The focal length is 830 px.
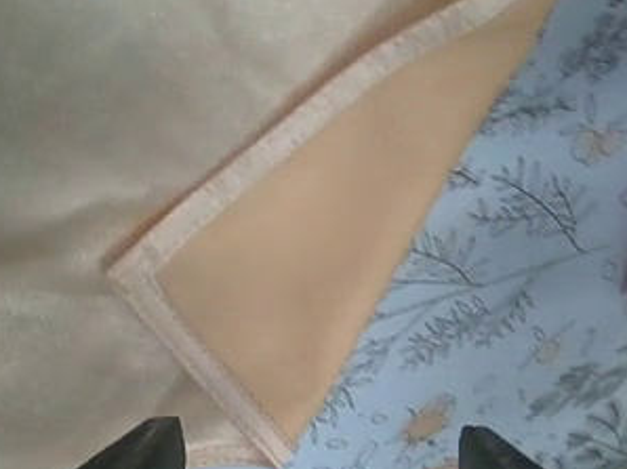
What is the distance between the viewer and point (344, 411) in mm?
245

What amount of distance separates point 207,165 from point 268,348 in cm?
5.7

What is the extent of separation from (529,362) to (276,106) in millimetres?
140

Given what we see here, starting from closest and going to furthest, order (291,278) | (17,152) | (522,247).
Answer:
(17,152), (291,278), (522,247)

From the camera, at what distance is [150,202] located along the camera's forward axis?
18.3 cm

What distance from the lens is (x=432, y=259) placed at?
230 mm

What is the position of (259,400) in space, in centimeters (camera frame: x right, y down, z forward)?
(-1.5, 4.6, 22.6)

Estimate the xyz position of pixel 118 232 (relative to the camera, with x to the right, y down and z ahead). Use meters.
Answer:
(-0.042, 0.000, 0.182)

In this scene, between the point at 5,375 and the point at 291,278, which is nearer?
the point at 5,375

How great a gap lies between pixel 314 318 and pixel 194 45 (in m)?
0.081

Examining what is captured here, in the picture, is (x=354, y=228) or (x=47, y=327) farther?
(x=354, y=228)

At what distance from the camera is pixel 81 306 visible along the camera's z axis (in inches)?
7.37

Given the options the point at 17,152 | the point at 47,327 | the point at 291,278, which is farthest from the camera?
the point at 291,278

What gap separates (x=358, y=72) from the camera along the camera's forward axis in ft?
0.619

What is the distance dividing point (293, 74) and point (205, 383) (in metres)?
0.083

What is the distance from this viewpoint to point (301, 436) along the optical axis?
0.243m

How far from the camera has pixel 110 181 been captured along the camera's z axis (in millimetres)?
176

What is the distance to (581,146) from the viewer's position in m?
0.233

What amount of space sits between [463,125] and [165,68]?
0.078 m

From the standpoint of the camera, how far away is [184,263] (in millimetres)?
193

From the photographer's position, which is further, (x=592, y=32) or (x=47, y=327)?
(x=592, y=32)

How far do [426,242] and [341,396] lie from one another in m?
0.053

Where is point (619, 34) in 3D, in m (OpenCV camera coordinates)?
(0.079, -0.051, 0.219)
